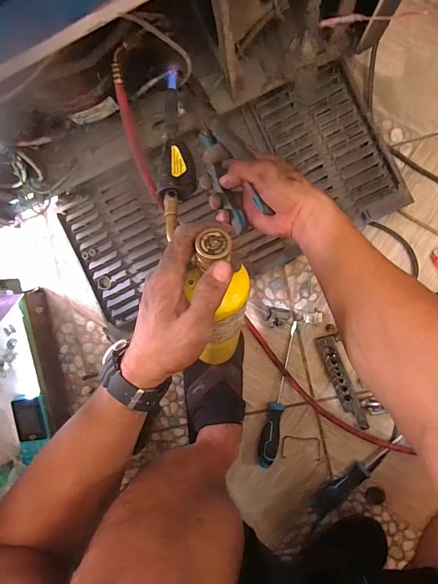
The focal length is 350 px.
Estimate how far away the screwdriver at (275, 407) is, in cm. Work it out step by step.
Opposite edges: (293, 320), (268, 467)
Physical size across the view ≈ 25.8 cm
Apparent size = √((293 - 268)² + (467 - 320)²) = 149 px
Distance = focal length · physical size / apparent size = 350 · 25.8 / 149 = 60.6 cm
